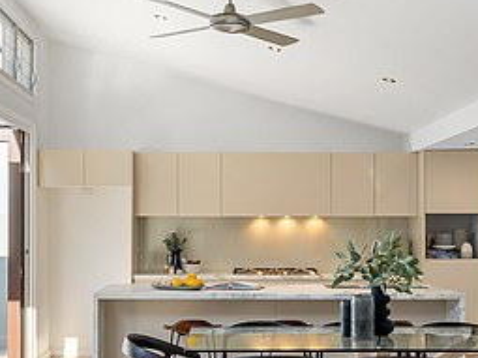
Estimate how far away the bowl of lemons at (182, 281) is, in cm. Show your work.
Endpoints: (152, 284), (205, 284)
Actual size ≈ 38.0 cm
Size in pixels = 205 - 152 = 53 px
Focal length ≈ 840 px
Depth = focal length * actual size / size in pixels = 840 * 38.0 / 53 = 602.3 cm
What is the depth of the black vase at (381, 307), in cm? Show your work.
Endpoints: (380, 285), (384, 337)
Actual size ≈ 28.4 cm
Size in pixels = sqrt((384 - 380)^2 + (337 - 285)^2) = 52 px
Depth = focal length * actual size / size in pixels = 840 * 28.4 / 52 = 458.8 cm
